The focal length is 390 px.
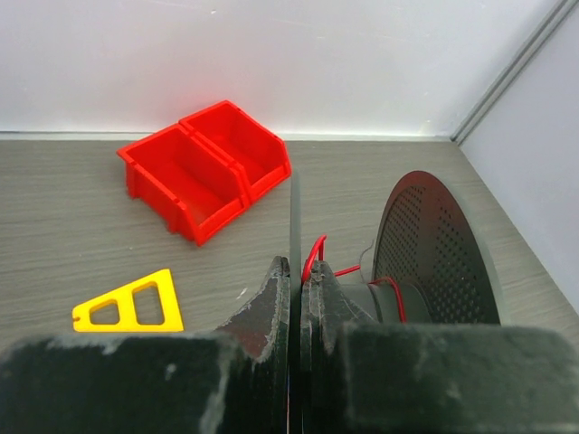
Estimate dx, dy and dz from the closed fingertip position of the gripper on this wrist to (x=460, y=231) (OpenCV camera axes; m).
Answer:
(0.067, -0.012, 0.012)

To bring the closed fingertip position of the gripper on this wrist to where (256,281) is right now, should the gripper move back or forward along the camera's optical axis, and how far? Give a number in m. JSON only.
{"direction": "forward", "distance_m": 0.454}

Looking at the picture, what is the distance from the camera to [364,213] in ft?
2.52

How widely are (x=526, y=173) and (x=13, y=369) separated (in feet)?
3.42

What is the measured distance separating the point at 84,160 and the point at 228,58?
294mm

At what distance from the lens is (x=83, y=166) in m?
0.65

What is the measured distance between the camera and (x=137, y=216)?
62.1cm

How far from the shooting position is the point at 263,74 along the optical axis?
724mm

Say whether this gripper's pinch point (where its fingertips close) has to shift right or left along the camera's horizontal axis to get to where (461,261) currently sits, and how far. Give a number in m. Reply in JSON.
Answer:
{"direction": "right", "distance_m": 0.067}

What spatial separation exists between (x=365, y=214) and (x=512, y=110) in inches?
19.01

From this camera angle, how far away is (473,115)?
0.99 metres

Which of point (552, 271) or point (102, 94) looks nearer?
point (102, 94)

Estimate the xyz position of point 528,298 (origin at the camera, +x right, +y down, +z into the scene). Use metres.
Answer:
(0.483, 0.165, 0.758)

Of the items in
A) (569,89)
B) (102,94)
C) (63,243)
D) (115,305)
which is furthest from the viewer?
(569,89)

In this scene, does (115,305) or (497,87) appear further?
(497,87)

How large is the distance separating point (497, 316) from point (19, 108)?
2.446ft

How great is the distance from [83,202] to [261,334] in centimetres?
61.8

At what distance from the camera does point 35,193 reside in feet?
1.96

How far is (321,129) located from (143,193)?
16.92 inches

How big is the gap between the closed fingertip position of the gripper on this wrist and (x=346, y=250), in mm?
560

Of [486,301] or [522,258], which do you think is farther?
[522,258]

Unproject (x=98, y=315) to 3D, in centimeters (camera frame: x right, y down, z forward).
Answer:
(-24.6, 12.7, 51.6)

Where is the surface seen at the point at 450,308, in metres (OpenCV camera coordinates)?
(0.070, 0.040, 0.166)

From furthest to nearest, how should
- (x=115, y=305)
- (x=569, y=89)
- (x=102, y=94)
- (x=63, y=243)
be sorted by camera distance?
(x=569, y=89), (x=102, y=94), (x=63, y=243), (x=115, y=305)

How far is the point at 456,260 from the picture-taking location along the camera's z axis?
164mm

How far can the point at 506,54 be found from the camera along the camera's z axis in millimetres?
859

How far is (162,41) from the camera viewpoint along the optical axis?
0.62m
